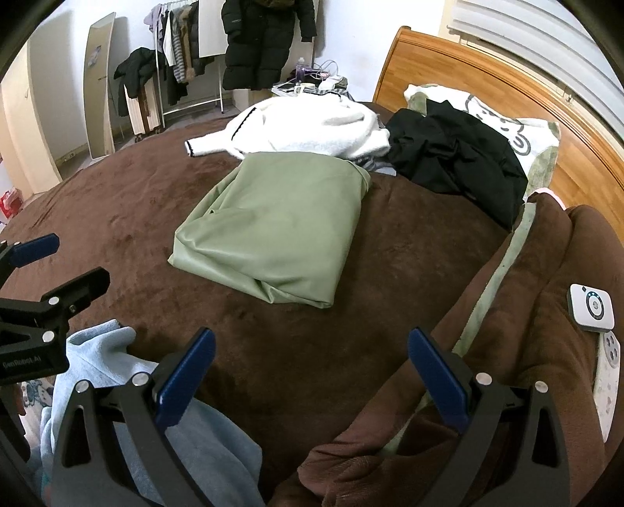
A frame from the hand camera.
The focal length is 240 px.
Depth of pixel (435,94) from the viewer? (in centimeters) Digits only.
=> 67.5
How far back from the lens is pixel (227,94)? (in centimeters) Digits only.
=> 181.0
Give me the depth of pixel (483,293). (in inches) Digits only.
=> 11.9
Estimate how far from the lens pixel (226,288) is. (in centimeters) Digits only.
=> 36.1
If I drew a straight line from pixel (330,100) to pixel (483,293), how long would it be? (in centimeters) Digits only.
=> 56.9
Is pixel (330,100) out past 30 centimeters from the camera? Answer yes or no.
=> Yes
